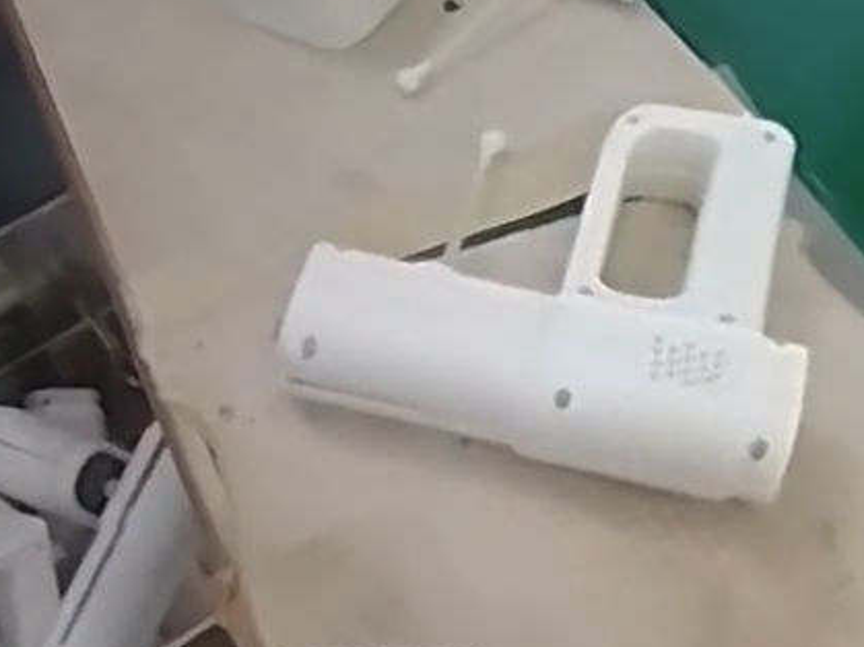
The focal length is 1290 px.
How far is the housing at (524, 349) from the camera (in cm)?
58.8
